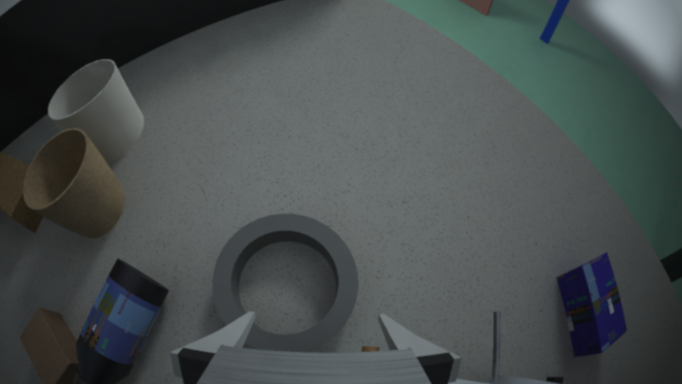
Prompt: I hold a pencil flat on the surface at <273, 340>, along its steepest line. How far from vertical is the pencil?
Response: Around 90 deg

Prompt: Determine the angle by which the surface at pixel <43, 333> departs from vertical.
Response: Around 90 deg

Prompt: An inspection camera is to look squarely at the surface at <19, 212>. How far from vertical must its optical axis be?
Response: Around 89 deg

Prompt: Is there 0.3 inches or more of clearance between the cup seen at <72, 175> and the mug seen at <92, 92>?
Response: Yes

